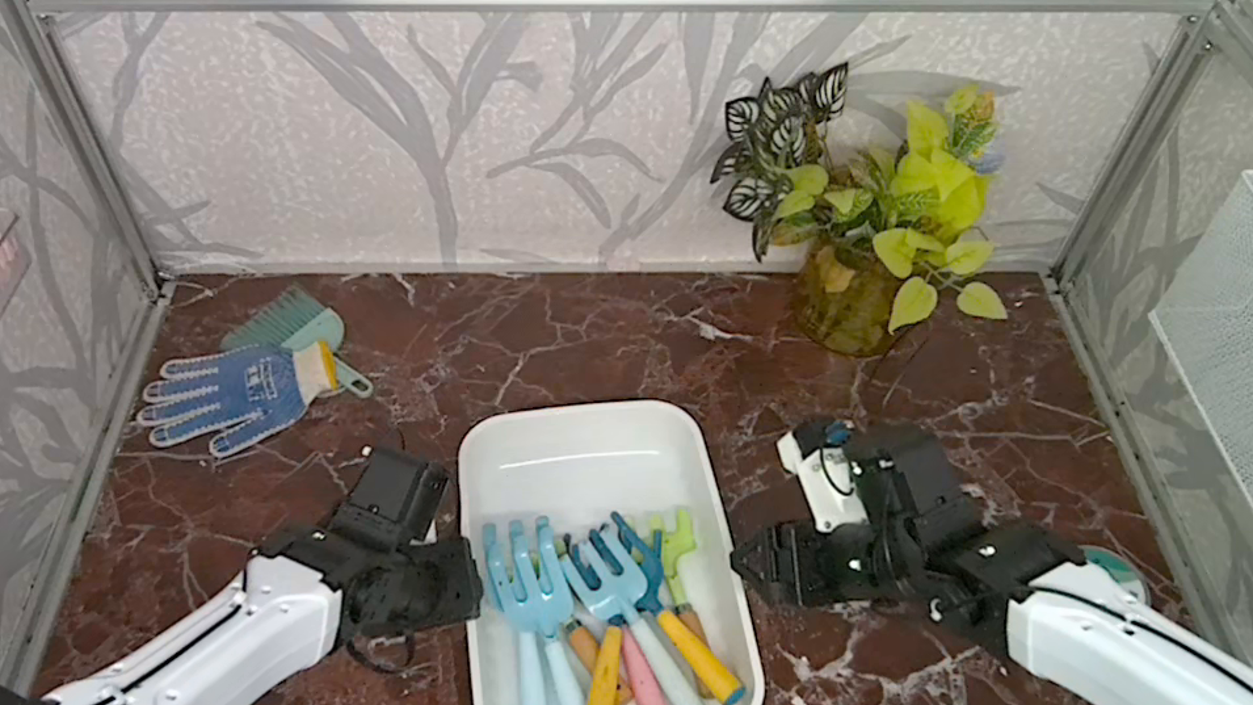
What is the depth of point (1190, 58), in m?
1.002
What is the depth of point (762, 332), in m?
1.167
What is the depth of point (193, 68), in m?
1.046
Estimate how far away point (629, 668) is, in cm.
88.5
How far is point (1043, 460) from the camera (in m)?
1.055
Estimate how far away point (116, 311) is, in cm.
121.1
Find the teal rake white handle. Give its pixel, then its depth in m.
(681, 685), 0.867 m
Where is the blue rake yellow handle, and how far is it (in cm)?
(610, 595), 90.9 cm
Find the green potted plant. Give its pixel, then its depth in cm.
(883, 238), 94.7 cm
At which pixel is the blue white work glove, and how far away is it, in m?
(227, 401), 1.098 m
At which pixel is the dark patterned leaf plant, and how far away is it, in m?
(768, 133), 1.057 m
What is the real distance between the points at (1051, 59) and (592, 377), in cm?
61.5
